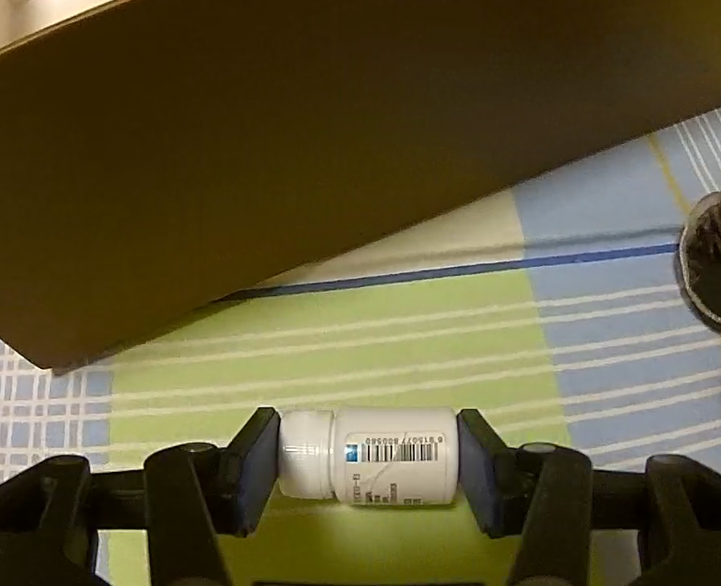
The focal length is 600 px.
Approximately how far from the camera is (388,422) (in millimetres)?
147

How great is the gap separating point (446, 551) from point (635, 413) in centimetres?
7.5

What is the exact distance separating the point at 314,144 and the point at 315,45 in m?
0.032

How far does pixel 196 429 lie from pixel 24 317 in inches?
2.48

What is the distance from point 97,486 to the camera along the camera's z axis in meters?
0.095

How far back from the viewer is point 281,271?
196 mm

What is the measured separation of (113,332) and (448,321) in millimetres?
108

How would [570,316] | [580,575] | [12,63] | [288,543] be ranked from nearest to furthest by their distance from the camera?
[580,575]
[12,63]
[288,543]
[570,316]

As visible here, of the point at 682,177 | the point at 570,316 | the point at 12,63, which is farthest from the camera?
the point at 682,177

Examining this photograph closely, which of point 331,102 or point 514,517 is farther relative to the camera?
point 331,102

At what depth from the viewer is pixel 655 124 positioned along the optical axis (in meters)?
0.223

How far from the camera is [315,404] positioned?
183 millimetres

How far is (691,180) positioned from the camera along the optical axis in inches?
8.55

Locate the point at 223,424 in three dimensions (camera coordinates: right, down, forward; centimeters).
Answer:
(-4.3, 4.1, 18.0)

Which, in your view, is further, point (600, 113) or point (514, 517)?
point (600, 113)

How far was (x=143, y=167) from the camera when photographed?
12.9 cm

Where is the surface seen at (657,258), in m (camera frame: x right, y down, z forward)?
(0.110, -0.012, 0.202)

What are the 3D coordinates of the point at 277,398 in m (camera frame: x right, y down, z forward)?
(-0.026, 0.033, 0.183)

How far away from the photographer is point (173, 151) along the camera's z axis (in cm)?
12.8

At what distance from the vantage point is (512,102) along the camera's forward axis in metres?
0.168

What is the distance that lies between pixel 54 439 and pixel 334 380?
0.096 metres

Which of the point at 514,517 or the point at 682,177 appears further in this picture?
the point at 682,177

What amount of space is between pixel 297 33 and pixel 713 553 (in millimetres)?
117
